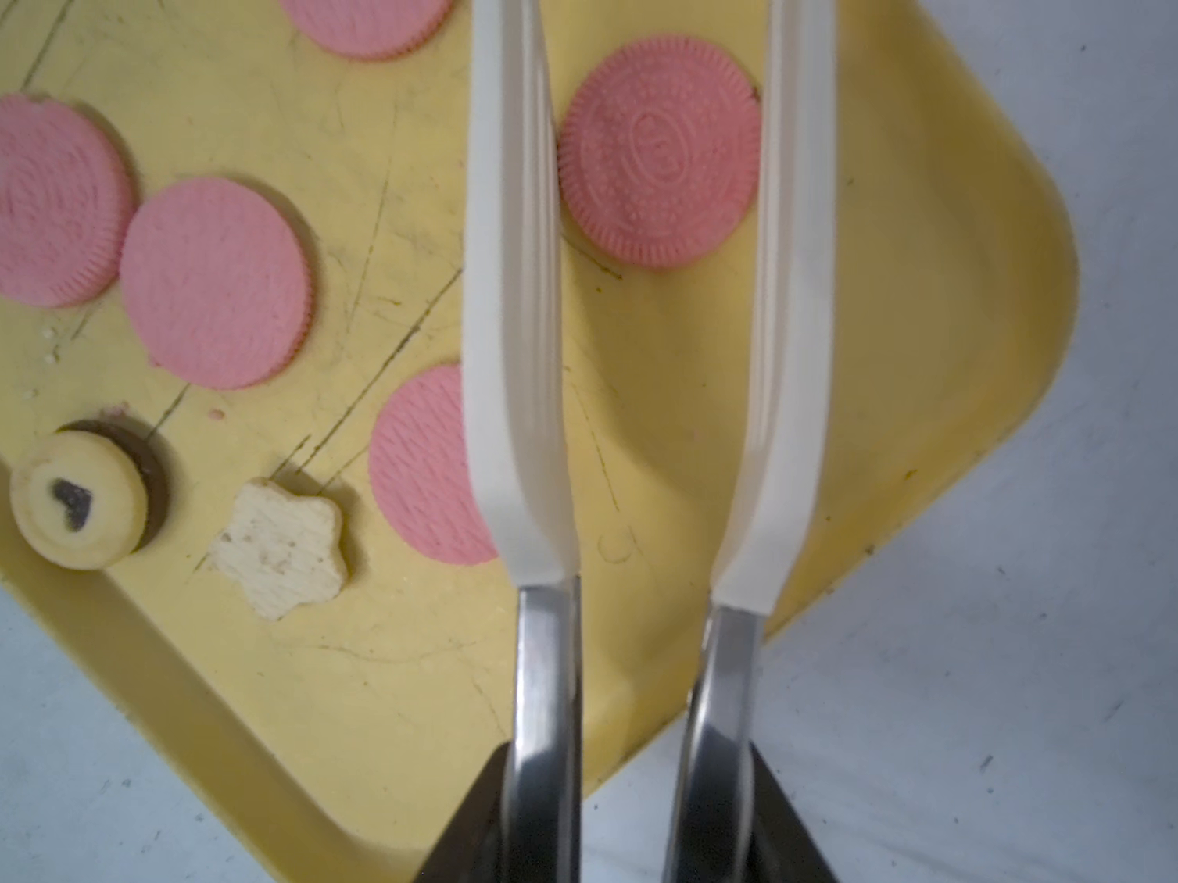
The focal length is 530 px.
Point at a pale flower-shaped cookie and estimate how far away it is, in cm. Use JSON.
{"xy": [279, 555], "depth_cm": 12.2}
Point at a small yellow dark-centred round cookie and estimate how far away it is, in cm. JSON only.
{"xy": [84, 498], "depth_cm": 12.1}
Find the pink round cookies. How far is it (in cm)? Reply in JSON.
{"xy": [660, 151], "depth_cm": 11.2}
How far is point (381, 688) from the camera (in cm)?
13.2
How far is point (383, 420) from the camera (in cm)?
12.0
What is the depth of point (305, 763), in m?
0.135
